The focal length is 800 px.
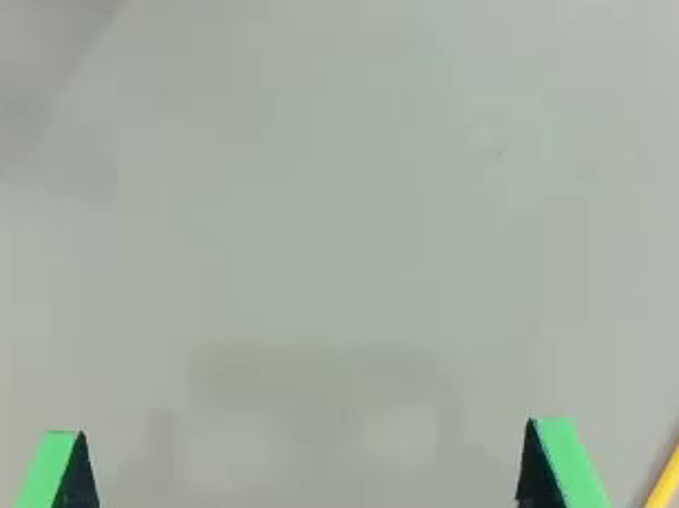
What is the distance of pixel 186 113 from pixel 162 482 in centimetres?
12.4

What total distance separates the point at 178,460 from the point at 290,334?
5.6 cm

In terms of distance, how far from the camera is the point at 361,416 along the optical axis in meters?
0.269

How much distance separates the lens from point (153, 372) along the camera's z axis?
0.839 ft

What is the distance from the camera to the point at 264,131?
271mm

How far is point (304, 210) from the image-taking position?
0.891 feet

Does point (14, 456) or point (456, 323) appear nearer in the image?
point (14, 456)

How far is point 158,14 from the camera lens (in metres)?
0.267

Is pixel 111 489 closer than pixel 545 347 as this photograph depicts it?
Yes

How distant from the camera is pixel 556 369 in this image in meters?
0.286

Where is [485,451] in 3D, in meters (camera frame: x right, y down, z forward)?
(0.052, 0.070, 0.277)

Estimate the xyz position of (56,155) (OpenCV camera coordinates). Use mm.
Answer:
(-94, -32, 255)

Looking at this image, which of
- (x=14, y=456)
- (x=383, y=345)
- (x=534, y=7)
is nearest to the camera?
(x=14, y=456)

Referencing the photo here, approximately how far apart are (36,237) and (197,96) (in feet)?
0.239

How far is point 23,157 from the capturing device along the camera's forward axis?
253 mm

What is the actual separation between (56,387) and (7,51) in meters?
0.116

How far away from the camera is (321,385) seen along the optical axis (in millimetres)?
267

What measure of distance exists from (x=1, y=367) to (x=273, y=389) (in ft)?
0.297

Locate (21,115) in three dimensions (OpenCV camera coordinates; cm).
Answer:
(-10.8, -4.6, 25.4)

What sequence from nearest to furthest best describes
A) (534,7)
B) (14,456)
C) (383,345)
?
1. (14,456)
2. (383,345)
3. (534,7)

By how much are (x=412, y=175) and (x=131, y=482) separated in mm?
142

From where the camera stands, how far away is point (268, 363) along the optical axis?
26.4cm

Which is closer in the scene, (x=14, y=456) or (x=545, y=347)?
(x=14, y=456)
